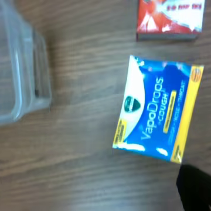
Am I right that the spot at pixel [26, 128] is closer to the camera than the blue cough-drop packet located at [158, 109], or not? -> no
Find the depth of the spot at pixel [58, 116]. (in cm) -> Approximately 27.3cm.
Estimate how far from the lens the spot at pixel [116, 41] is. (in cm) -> It's roughly 25.8cm from the lens.
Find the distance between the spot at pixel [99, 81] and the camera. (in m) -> The depth is 0.264m.
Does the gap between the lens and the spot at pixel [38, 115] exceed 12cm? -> yes
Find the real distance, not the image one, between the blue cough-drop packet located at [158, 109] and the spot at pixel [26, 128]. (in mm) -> roughly 192mm
